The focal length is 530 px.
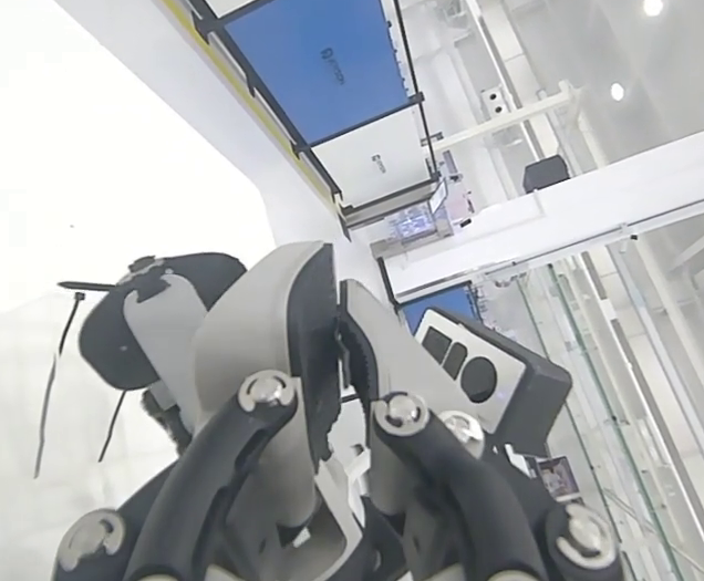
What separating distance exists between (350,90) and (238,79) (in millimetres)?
637

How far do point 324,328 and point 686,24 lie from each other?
15.819 ft

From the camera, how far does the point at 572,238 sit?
12.008 feet

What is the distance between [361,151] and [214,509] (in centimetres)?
343.5

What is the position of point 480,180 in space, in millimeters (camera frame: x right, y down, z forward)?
(1327, -1128, 5133)

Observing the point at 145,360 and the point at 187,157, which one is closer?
the point at 145,360

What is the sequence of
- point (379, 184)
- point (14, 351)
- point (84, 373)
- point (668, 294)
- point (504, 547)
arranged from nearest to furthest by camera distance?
point (504, 547) < point (14, 351) < point (84, 373) < point (379, 184) < point (668, 294)

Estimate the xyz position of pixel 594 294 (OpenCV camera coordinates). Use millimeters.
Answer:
(2620, 42, 5458)

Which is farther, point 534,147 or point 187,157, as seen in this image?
point 534,147

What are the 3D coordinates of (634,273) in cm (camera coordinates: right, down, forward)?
(289.1, -17.6, 518.1)

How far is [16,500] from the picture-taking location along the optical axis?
25.2 cm

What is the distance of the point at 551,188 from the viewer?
148.34 inches

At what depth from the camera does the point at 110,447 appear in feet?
1.063

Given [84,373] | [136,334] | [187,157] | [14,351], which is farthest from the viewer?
[187,157]

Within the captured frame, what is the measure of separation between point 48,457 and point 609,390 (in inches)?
232.30

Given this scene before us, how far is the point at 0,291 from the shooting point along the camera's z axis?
278 mm

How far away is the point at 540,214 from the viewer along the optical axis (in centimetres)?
378.6

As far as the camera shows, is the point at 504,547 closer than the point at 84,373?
Yes

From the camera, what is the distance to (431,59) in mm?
5237

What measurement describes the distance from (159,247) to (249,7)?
2.194m

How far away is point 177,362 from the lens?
181mm

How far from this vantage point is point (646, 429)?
5.197m

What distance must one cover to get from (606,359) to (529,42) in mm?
3432
